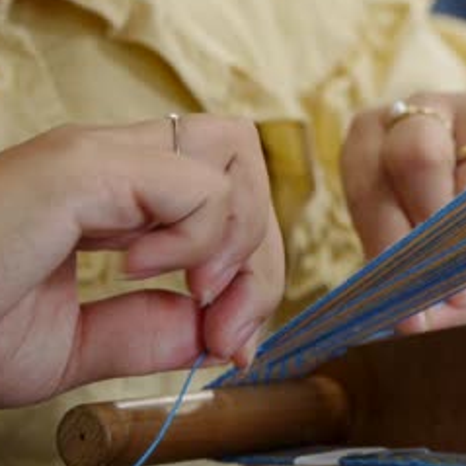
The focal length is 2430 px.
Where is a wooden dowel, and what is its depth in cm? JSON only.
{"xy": [205, 424], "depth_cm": 66.5}
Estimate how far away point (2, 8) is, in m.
0.73
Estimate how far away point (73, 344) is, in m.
0.62
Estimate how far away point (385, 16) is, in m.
0.91
